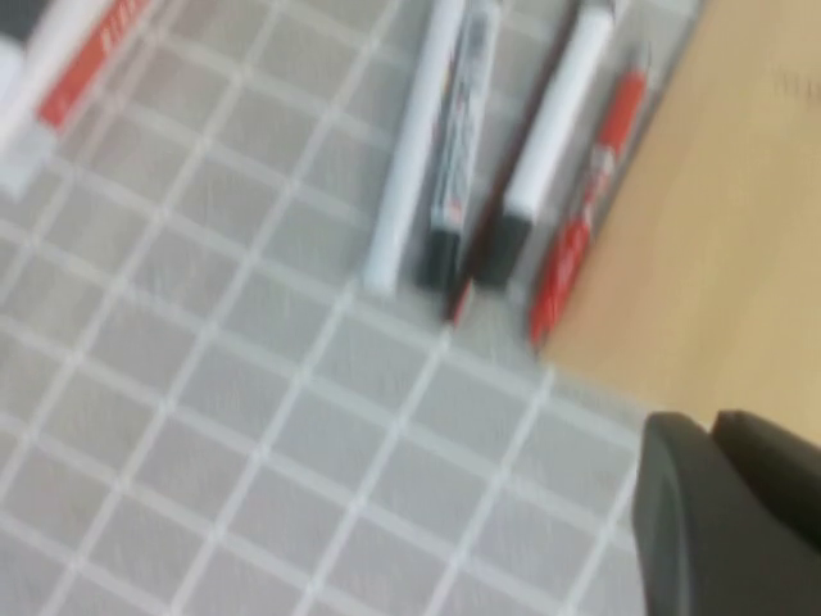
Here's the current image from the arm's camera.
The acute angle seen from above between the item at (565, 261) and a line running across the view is 68°.
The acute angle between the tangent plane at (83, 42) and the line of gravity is 8°.
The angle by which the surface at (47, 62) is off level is 62°.
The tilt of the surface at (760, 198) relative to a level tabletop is 3°.
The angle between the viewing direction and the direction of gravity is 10°.
